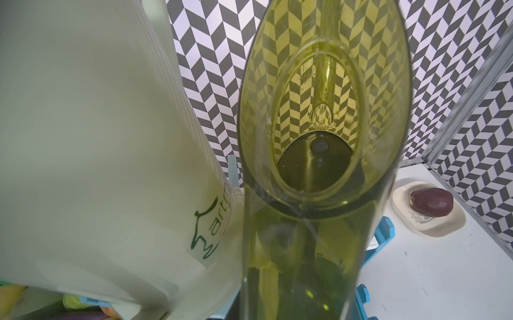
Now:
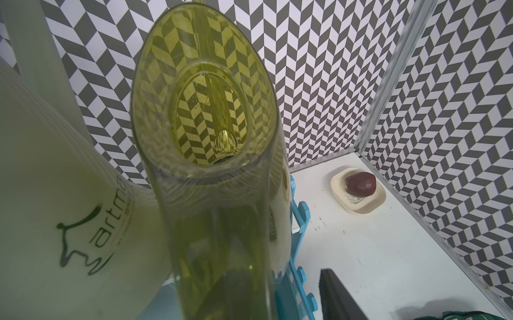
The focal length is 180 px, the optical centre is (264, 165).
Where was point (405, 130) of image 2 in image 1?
[500, 142]
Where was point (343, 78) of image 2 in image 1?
[421, 78]
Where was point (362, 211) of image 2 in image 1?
[432, 233]
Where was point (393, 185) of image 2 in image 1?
[473, 208]
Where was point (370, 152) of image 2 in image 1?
[444, 165]
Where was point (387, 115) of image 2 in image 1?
[474, 123]
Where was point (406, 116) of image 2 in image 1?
[504, 124]
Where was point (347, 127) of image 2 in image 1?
[416, 135]
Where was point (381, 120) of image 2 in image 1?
[464, 129]
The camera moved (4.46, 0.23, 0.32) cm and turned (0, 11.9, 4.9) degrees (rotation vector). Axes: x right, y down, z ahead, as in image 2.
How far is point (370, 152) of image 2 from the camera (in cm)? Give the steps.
Match in image 1: (444, 165)
Lens distortion: small
With the camera's turn undone = (444, 165) rotated by (0, -11.9, -4.9) degrees = (381, 153)
Shift in x = 381 − 370 = 11 px
Pixels from centre = 381 − 264 = 117 px
Depth = (focal length × move right − pixels from centre × move ahead) ÷ shift = (180 × 4.46 − 117 × 0.32) ÷ 11 = (802.8 − 37.44) ÷ 11 = 765.36 ÷ 11 = 69.6 cm
